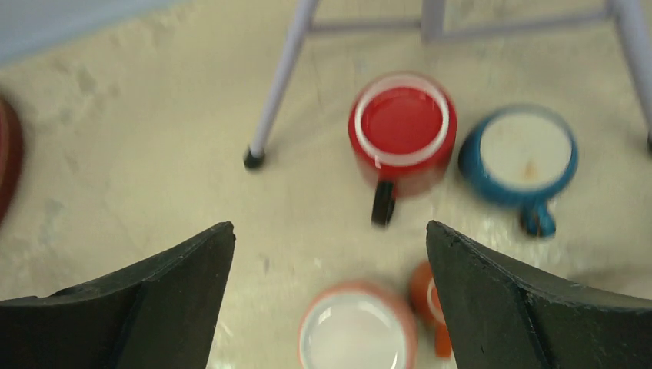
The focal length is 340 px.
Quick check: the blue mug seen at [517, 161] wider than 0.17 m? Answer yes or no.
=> no
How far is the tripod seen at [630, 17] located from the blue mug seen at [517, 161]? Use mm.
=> 104 mm
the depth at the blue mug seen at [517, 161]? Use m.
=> 0.248 m
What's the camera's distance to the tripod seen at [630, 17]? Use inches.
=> 7.8 in
